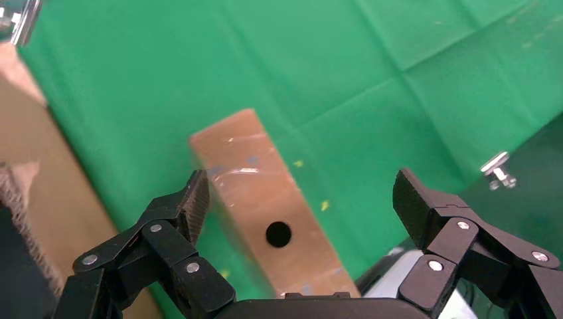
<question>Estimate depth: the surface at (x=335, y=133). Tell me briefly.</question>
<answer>The depth is 0.487 m.</answer>
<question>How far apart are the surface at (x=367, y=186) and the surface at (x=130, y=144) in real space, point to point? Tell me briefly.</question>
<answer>About 0.374 m apart.</answer>
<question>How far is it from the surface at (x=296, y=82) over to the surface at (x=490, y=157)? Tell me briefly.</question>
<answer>My estimate is 0.438 m.</answer>
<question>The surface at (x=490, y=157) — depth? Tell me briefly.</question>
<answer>0.588 m from the camera.</answer>
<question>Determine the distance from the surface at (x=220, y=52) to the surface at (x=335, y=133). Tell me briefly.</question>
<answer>~0.224 m</answer>
